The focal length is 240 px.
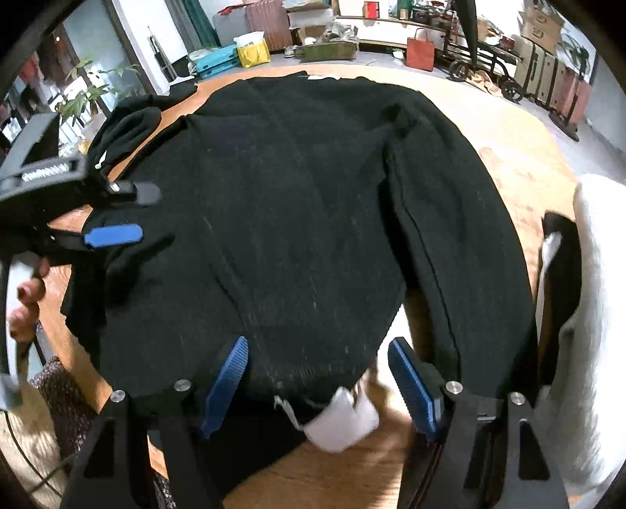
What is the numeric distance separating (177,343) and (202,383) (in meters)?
0.085

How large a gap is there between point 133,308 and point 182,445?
0.522ft

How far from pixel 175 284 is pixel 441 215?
0.206m

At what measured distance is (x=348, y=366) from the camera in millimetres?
130

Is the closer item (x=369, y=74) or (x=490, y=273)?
(x=490, y=273)

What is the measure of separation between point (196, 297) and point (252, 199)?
8.6cm

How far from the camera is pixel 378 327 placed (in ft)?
0.462

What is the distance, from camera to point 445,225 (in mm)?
152

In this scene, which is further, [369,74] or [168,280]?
[369,74]

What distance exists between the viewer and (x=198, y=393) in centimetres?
7.2

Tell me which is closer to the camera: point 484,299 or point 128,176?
point 484,299

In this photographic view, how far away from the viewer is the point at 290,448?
0.410 ft

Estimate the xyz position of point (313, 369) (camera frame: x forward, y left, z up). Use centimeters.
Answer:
(13.0, -0.1, -5.4)

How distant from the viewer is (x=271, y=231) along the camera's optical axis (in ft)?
0.556

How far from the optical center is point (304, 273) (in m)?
0.155

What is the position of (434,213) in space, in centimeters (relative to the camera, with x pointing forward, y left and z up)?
(15.5, -8.8, 4.3)

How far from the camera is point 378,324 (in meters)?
0.141

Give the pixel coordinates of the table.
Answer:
[520,165]
